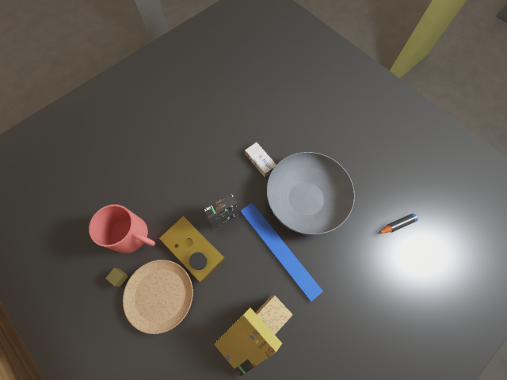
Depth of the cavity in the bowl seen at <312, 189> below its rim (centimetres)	4.8 centimeters
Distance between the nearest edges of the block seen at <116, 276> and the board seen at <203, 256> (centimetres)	9.3 centimeters
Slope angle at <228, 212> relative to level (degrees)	89°
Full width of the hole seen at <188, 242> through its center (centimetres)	1.8 centimeters
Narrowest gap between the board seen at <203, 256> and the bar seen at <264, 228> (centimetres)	8.5 centimeters
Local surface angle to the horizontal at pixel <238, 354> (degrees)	53°
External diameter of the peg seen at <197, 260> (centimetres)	3.3 centimeters
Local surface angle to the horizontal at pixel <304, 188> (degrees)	0°
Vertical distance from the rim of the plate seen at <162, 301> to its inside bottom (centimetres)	1.2 centimeters
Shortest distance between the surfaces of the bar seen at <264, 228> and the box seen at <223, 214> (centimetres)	0.6 centimeters
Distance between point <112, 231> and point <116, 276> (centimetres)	10.0 centimeters
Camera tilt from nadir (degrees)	21°
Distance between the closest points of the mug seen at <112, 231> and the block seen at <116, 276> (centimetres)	3.2 centimeters
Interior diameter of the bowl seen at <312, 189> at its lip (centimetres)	17.7 centimeters
